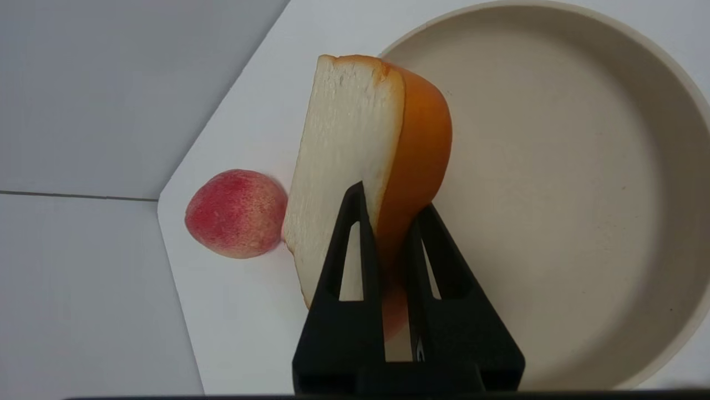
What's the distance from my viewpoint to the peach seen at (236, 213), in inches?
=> Approximately 10.7 in
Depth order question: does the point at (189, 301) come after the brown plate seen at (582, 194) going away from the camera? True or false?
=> True
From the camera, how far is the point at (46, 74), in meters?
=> Approximately 0.305 m
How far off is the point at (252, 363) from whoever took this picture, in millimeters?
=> Approximately 340 mm
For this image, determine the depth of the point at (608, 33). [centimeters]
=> Approximately 15.4 cm
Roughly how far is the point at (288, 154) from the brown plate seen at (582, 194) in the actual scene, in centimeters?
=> Approximately 23.3 cm
